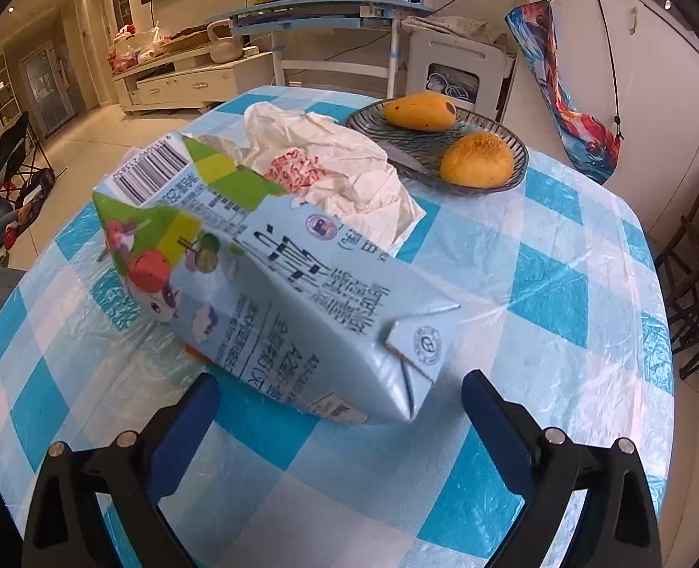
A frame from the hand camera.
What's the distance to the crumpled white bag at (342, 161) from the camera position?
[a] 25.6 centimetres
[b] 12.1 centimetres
b

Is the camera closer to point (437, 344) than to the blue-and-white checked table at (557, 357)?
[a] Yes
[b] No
a

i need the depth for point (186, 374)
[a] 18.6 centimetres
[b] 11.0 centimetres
b

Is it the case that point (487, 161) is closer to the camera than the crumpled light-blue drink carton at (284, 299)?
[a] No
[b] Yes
a

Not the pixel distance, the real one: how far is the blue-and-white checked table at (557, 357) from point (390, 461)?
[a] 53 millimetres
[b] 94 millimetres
b

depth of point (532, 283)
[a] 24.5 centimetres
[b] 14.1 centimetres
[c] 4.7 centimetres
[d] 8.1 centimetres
b

